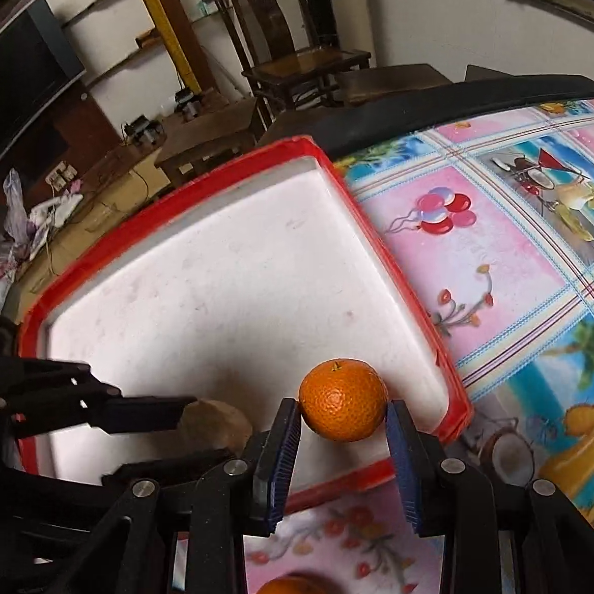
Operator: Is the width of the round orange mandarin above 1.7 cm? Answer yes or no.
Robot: Yes.
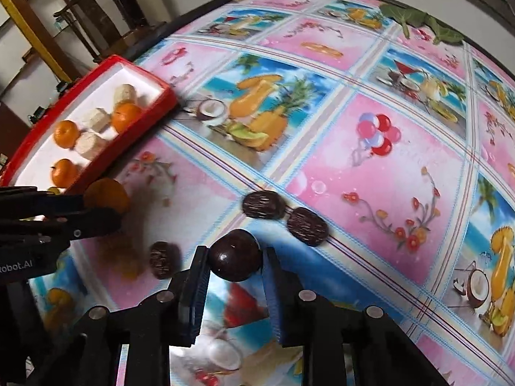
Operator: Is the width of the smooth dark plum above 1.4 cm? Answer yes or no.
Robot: Yes.
